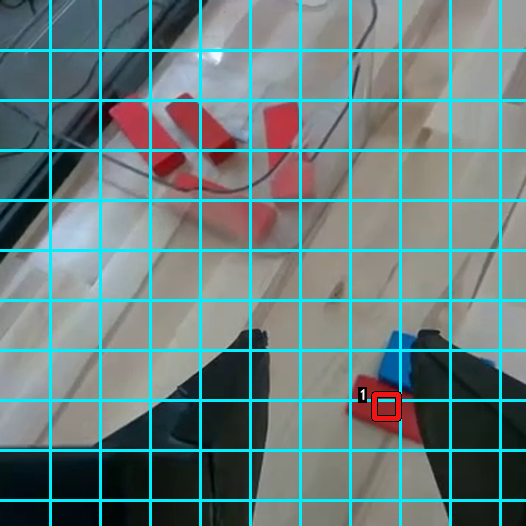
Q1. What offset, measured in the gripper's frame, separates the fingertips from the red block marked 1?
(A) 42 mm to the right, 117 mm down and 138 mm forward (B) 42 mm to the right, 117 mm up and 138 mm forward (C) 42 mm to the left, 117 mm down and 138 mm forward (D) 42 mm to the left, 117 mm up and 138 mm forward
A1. (A) 42 mm to the right, 117 mm down and 138 mm forward

